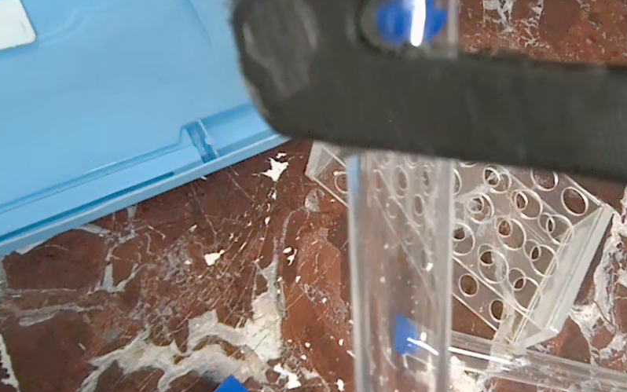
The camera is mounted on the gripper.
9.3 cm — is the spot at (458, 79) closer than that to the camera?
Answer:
Yes.
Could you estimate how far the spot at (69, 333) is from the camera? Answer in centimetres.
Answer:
22.1 cm, roughly.
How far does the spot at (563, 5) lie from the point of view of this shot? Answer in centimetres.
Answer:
Close to 34.6 cm.
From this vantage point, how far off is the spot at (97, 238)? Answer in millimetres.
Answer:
The depth is 237 mm.
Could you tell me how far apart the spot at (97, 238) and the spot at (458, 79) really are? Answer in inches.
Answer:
Somewhere around 8.3 in.
